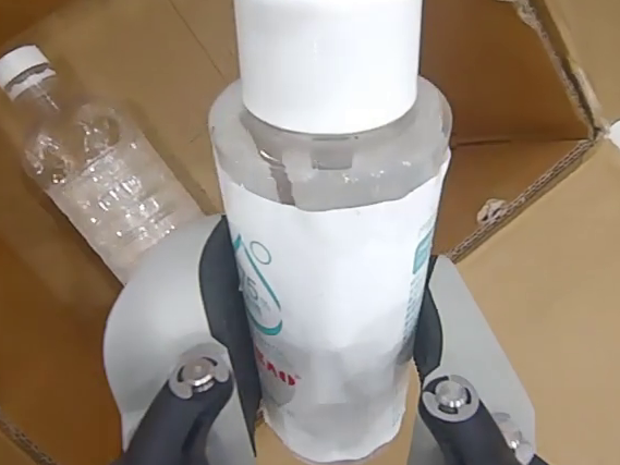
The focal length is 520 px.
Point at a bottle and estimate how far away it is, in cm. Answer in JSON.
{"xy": [87, 156], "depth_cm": 30.8}
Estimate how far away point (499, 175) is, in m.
0.286
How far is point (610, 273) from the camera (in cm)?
24.3
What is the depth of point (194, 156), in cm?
35.8
